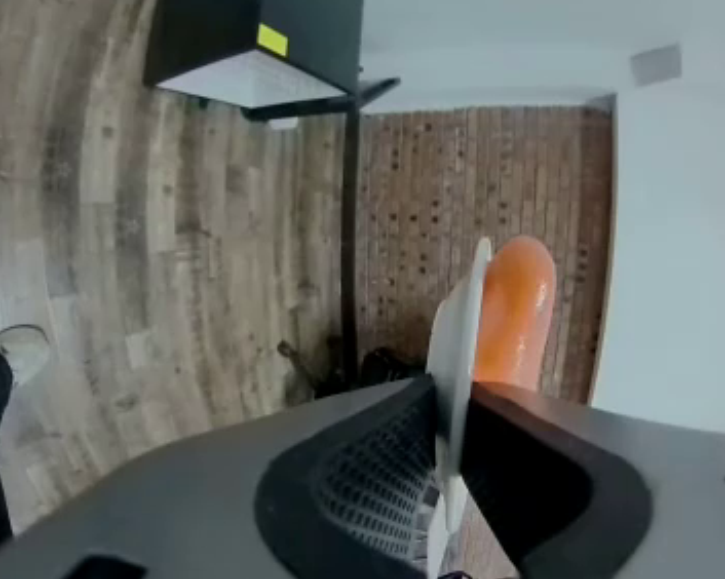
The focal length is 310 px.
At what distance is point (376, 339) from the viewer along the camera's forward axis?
1.828 m

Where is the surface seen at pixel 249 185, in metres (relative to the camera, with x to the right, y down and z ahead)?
(-0.442, -0.379, 1.139)

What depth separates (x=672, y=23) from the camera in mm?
444

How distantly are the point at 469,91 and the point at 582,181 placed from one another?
68.5 cm

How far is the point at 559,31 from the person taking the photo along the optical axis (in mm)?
727

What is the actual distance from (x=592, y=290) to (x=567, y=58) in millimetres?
1089

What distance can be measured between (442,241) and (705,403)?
163.1 cm

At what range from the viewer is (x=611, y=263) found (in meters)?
1.043

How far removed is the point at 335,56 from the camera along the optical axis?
2.259 ft

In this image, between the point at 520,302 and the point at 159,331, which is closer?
the point at 520,302

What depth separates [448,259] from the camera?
4.976 ft

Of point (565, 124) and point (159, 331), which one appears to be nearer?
point (159, 331)

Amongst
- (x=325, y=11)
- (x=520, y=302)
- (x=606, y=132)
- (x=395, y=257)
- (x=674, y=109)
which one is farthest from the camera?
(x=395, y=257)

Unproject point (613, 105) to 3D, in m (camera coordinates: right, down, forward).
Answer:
(1.065, -0.781, 0.891)

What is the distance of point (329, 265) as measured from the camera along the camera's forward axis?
5.610 feet

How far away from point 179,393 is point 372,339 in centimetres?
106.9

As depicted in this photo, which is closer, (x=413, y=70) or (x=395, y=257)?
(x=413, y=70)

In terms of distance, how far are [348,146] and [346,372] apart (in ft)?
4.383

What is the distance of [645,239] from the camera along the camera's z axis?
3.065 feet

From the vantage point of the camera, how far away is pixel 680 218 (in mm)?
830

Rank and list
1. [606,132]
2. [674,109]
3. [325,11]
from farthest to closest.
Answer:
[606,132], [674,109], [325,11]

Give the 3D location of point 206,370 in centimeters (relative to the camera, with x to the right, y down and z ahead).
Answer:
(-55.6, 29.5, 109.9)

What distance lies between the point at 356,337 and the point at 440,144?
3.939 ft
